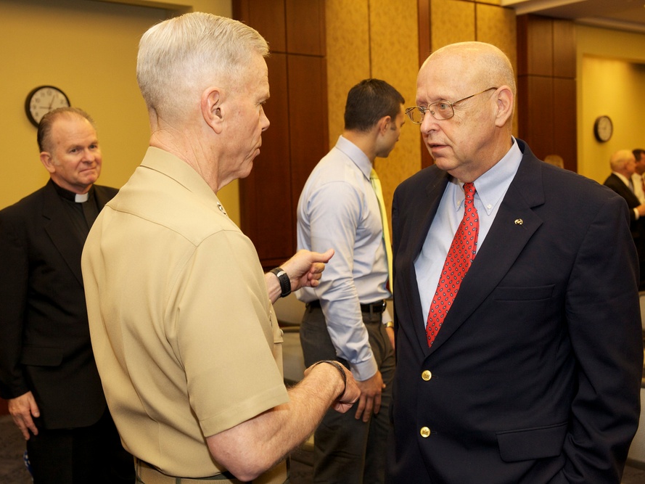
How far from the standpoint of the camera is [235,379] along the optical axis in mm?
1172

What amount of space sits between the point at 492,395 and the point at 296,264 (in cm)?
62

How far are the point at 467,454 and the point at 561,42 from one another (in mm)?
9339

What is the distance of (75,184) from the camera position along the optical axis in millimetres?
2731

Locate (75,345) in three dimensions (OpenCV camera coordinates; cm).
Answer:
(-98, 41, 258)

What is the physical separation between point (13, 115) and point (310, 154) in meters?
2.97

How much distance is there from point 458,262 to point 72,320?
1.60m

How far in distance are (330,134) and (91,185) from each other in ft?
16.1

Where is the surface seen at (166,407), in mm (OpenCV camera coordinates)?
(-307, 325, 1288)

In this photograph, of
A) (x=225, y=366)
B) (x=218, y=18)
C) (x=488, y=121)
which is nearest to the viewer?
(x=225, y=366)

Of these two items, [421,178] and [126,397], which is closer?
[126,397]

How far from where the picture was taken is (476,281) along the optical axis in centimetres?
162

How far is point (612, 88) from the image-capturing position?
1185 centimetres

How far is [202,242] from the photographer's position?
119 cm

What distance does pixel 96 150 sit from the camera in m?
2.78

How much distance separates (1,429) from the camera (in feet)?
15.7

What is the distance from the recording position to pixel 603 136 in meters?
11.4

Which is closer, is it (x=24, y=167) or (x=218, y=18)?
(x=218, y=18)

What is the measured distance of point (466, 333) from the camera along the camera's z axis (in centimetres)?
165

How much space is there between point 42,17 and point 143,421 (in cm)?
572

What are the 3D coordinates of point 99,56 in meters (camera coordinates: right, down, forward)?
(-2.19, -1.81, 6.40)

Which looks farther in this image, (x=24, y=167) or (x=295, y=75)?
(x=295, y=75)

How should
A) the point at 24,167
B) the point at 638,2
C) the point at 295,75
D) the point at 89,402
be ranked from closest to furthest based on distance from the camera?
the point at 89,402 → the point at 24,167 → the point at 295,75 → the point at 638,2
